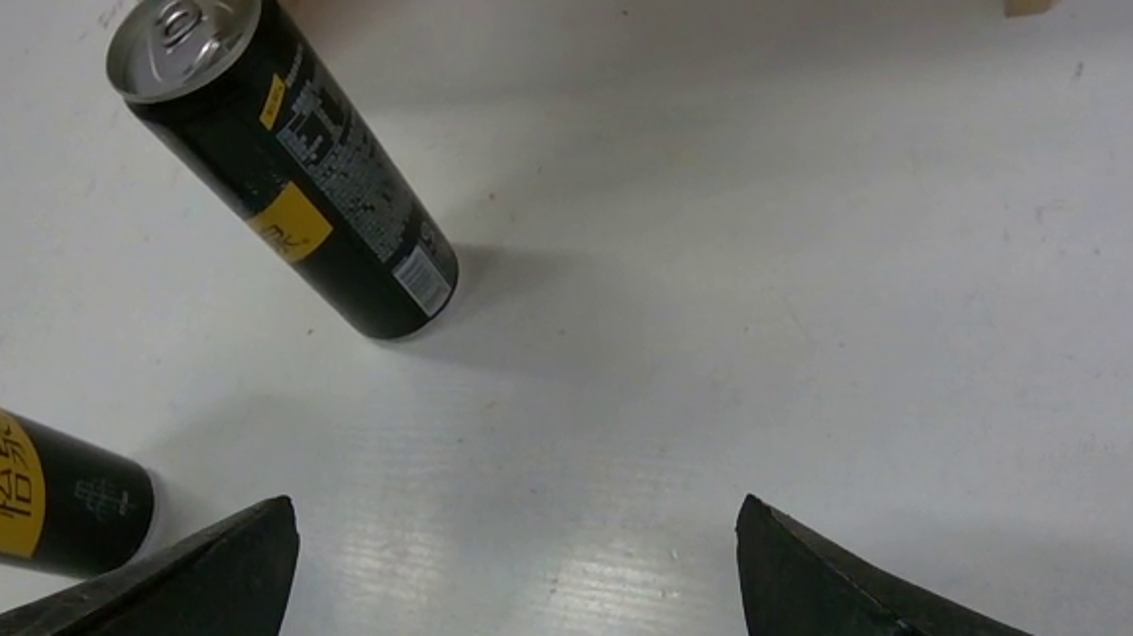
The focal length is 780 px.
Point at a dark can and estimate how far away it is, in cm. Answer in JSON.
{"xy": [207, 59], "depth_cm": 21.6}
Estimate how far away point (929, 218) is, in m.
0.288
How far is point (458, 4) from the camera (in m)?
0.417
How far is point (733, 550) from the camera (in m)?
0.264
